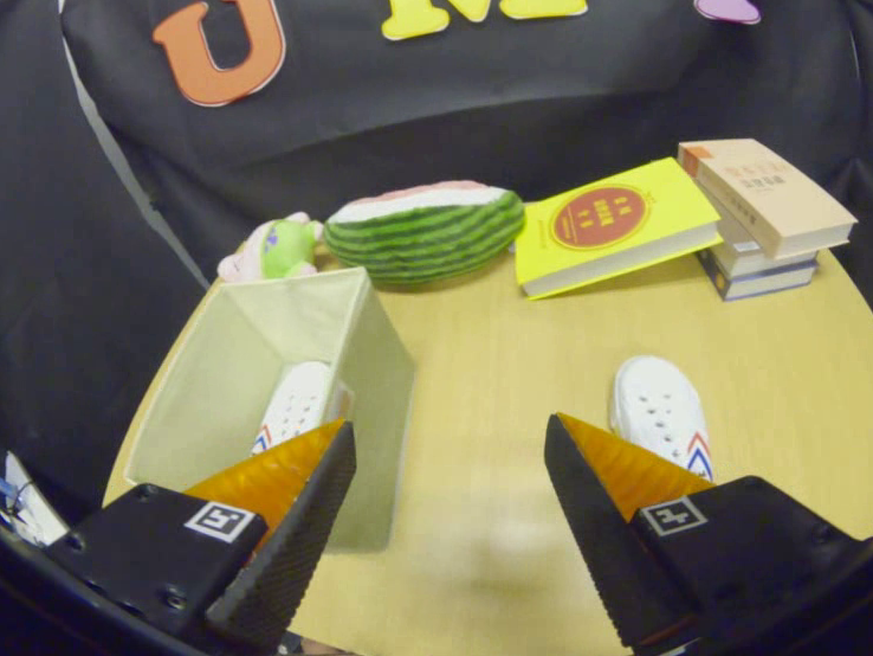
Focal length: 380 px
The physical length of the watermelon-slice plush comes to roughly 10.7 in.
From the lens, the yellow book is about 16.9 in away.
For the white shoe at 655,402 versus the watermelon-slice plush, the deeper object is the watermelon-slice plush.
